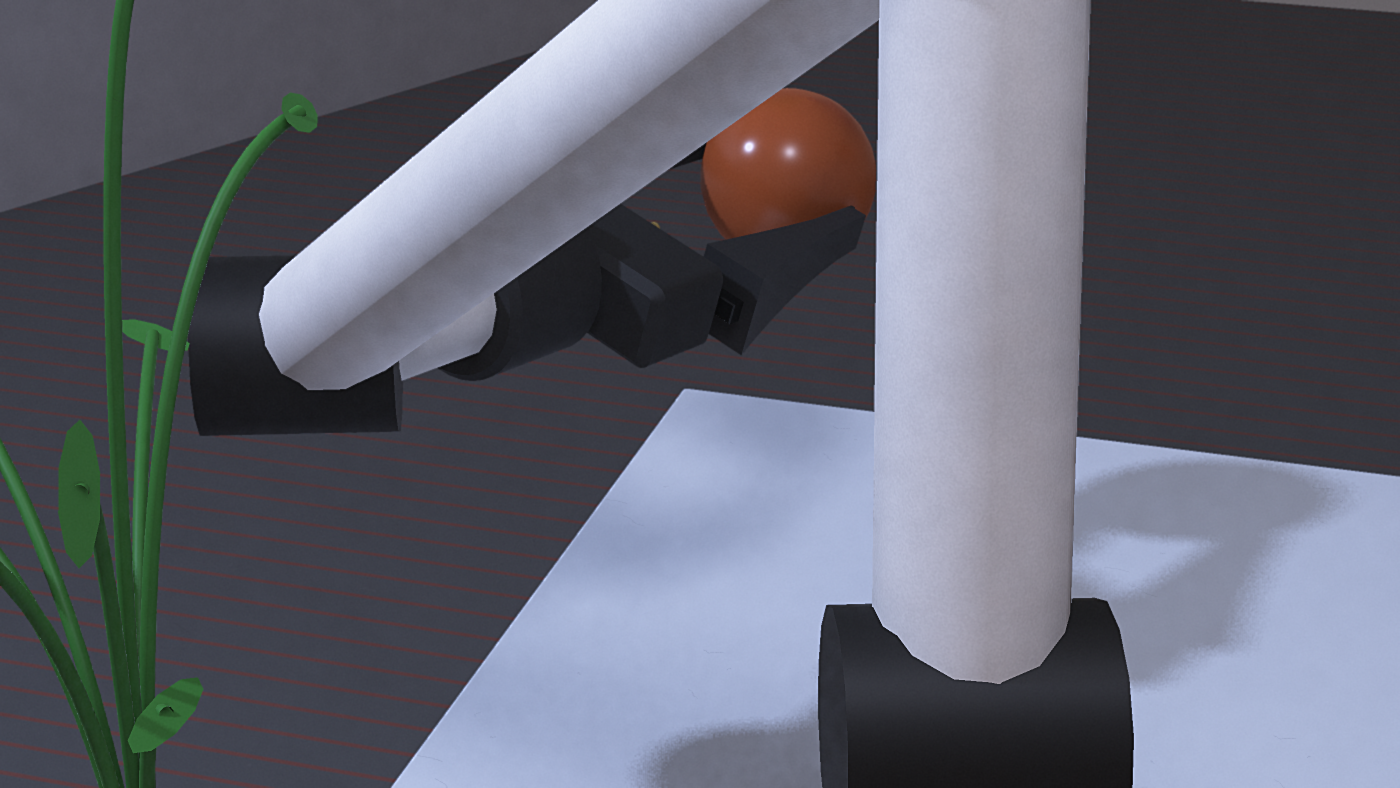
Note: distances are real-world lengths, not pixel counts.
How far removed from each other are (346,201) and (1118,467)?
2.519 meters

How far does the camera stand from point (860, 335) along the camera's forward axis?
313.0cm

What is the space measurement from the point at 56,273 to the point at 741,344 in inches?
99.47

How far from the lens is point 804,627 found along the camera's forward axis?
3.364 ft

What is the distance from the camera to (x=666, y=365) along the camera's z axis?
3039 mm

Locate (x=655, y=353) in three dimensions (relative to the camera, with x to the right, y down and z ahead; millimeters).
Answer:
(-16, -15, 905)

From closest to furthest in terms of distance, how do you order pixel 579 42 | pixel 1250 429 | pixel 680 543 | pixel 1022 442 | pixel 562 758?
pixel 1022 442 → pixel 579 42 → pixel 562 758 → pixel 680 543 → pixel 1250 429

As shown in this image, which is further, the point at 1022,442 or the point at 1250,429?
the point at 1250,429

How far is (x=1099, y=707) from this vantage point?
57.0 cm

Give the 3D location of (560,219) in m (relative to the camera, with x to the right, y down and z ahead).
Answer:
(-0.038, -0.048, 0.690)

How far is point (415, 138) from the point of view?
12.566 ft

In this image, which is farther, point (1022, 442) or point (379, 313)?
point (379, 313)

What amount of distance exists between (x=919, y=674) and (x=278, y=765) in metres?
1.722

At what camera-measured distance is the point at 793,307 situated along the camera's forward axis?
3213mm

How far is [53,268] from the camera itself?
3.320m

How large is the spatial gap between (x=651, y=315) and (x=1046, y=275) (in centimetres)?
35.6

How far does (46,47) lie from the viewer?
11.488 ft

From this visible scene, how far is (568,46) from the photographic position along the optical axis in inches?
25.64

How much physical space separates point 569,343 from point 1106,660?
371 mm

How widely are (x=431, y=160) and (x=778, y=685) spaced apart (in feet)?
1.117

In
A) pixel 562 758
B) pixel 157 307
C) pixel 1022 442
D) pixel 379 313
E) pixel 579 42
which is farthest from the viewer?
pixel 157 307

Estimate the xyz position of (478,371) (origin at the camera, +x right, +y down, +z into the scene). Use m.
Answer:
(-0.078, -0.008, 0.889)
